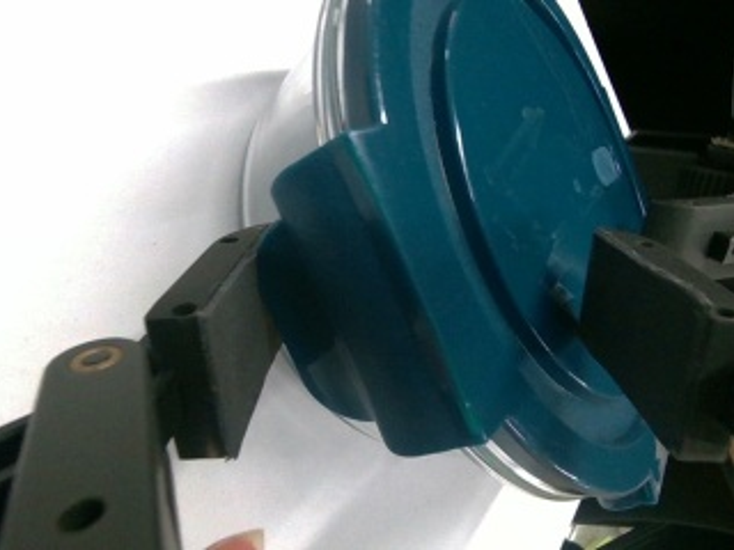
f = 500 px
Let me know the depth of the spot at column 503, row 179. Reply in plain English.
Its depth is about 9.5 cm.
Depth reading at the spot at column 657, row 376? Reply in plain English.
Roughly 7.7 cm.
Between the spot at column 379, row 205 and the spot at column 308, row 438, which is nearer the lens? Reply in plain English.
Should be the spot at column 379, row 205.
Could you estimate how far the spot at column 402, row 131 is from the camera? Reply in plain English.
That's 7.7 cm.
How far is the spot at column 361, row 202 from where the picture was taken? Reply in plain English.
Roughly 7.0 cm from the viewpoint.
Could you check if the spot at column 485, row 333 is closer to the camera than 20 cm?
Yes
